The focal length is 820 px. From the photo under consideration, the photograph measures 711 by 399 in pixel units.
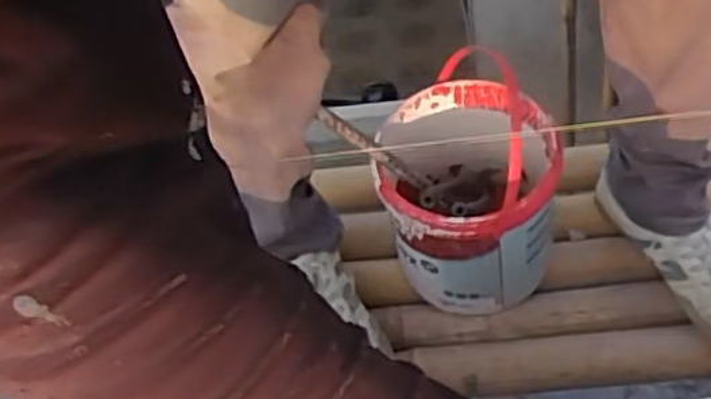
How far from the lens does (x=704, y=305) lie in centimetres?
80.3

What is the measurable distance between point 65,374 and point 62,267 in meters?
0.032

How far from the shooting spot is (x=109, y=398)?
258mm

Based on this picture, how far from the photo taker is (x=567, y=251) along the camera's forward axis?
94.0 cm

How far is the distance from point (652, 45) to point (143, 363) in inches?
22.51

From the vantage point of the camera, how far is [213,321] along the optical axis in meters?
0.265

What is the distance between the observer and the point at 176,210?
28.6 cm

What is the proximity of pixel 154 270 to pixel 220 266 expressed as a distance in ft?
0.082

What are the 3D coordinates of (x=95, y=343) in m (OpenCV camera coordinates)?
(-0.073, 0.041, 0.251)

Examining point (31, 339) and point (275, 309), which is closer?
point (31, 339)

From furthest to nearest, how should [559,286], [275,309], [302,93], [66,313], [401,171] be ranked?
1. [559,286]
2. [401,171]
3. [302,93]
4. [275,309]
5. [66,313]

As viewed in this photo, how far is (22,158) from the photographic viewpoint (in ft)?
0.825

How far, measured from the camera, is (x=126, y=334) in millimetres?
253

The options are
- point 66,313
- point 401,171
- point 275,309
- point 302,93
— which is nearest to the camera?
point 66,313

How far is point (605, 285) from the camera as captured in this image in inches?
35.72

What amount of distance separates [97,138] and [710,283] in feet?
2.284

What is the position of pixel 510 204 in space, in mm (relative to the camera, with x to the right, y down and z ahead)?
(140, 4, 723)

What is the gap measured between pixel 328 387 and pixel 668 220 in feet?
2.015

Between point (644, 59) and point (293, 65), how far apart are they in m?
0.308

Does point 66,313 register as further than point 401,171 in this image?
No

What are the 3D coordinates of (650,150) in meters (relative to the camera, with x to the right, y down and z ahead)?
(0.288, -0.048, 0.767)

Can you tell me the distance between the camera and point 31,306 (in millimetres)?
247

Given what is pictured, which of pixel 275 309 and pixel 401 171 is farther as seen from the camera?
pixel 401 171
